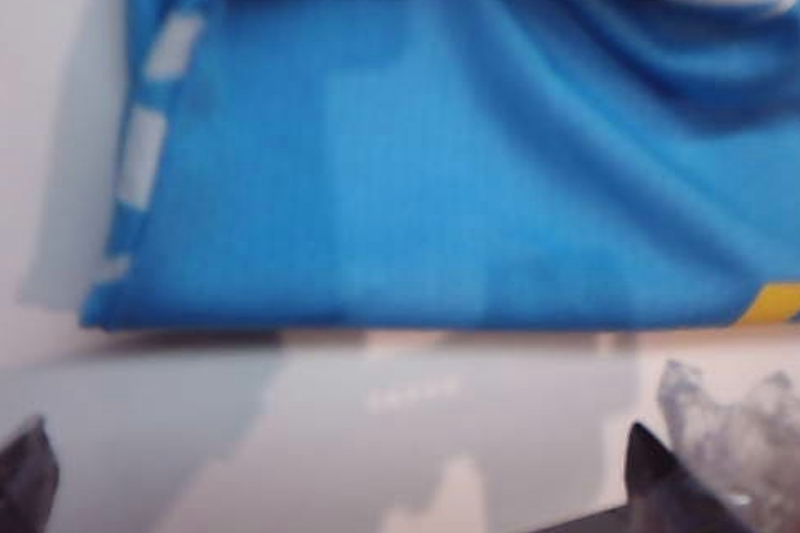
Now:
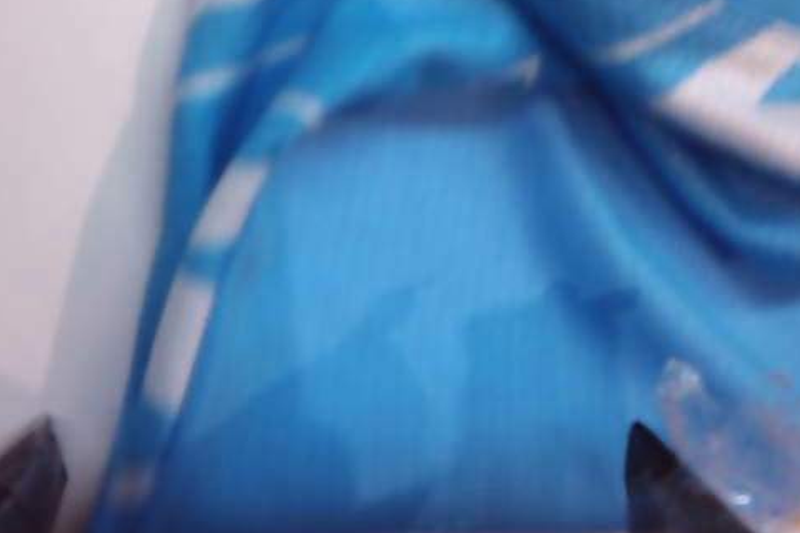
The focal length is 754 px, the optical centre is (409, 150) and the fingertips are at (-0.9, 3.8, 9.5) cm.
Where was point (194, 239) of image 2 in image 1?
[144, 77]
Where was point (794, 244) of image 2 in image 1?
[715, 68]
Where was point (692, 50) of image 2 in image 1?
out of view
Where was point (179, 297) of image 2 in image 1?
[137, 123]
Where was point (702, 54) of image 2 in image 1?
out of view
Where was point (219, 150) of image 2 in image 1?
[161, 9]
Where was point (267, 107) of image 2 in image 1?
out of view
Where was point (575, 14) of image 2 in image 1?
out of view
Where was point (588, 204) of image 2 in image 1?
[519, 51]
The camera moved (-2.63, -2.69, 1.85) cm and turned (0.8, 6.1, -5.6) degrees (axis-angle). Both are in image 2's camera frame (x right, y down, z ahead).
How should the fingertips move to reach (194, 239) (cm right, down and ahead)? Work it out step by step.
Same point in image 1: (144, 77)
Lens distortion: small
With the camera's turn undone = (144, 77) rotated by (-0.8, -6.1, 5.6) degrees = (59, 54)
Disparity in y = 54 − 239 = -185 px
Pixels from centre = 54 − 150 = -96 px
Depth = (focal length × move down − pixels from centre × move ahead) ÷ disparity = (754 × (-2.69) − (-96) × 1.85) ÷ (-185) = (-2028.26 − (-177.6)) ÷ (-185) = -1850.66 ÷ (-185) = 10.0 cm
Right of the camera = (x − centre x) × depth ÷ focal length = (194 − 409) × 10.0 ÷ 754 = -2.9 cm
Down from the camera = (y − centre y) × depth ÷ focal length = (239 − 150) × 10.0 ÷ 754 = 1.2 cm
From the fingertips = (right, down, depth) − fingertips = (-2.9, 1.2, 10.0) − (-0.9, 3.8, 9.5) = (-2.0, -2.6, 0.5) cm
Between the fingers? no
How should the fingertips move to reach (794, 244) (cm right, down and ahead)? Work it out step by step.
Same point in image 1: (715, 68)
Lens distortion: small
With the camera's turn undone = (715, 68) rotated by (-0.8, -6.1, 5.6) degrees = (631, 107)
Disparity in x = 631 − 794 = -163 px
Pixels from centre = 631 − 409 = 222 px
Depth = (focal length × move right − pixels from centre × move ahead) ÷ disparity = (754 × (-2.63) − 222 × 1.85) ÷ (-163) = (-1983.02 − 410.7) ÷ (-163) = -2393.72 ÷ (-163) = 14.7 cm
Right of the camera = (x − centre x) × depth ÷ focal length = (794 − 409) × 14.7 ÷ 754 = 7.5 cm
Down from the camera = (y − centre y) × depth ÷ focal length = (244 − 150) × 14.7 ÷ 754 = 1.8 cm
From the fingertips = (right, down, depth) − fingertips = (7.5, 1.8, 14.7) − (-0.9, 3.8, 9.5) = (8.4, -2.0, 5.2) cm
Between the fingers? no
